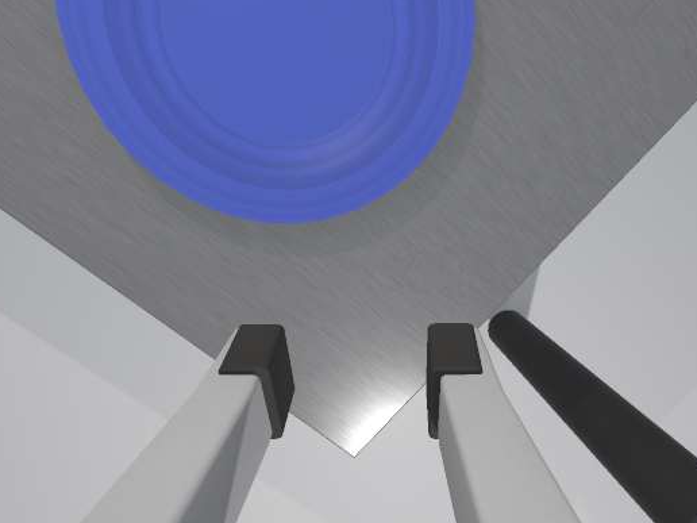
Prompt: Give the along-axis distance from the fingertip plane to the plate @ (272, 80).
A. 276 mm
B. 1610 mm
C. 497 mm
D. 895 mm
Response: A

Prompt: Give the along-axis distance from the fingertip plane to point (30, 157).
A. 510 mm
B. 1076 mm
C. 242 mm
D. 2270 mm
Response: C

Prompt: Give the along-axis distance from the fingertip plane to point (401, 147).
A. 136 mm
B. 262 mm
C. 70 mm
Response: B

